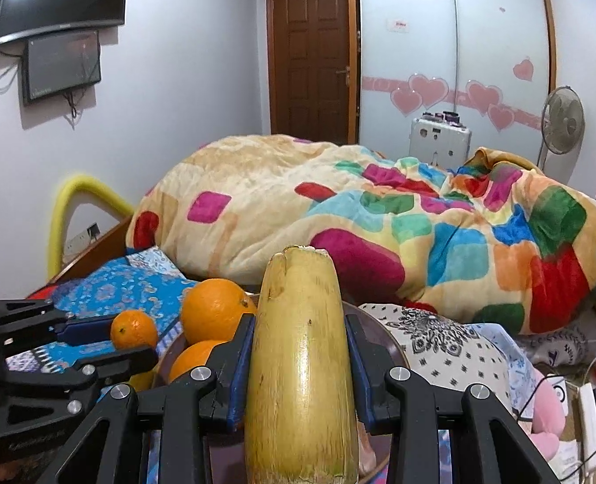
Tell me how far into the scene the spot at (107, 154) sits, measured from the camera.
1.086 m
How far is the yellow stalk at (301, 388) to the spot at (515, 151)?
2.166 m
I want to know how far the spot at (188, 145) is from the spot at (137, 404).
1.916 m
